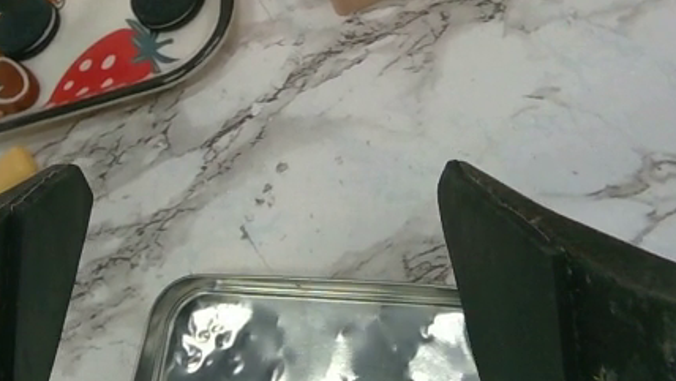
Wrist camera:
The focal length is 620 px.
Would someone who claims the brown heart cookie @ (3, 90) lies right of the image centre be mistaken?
yes
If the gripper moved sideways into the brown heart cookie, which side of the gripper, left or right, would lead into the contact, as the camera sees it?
left
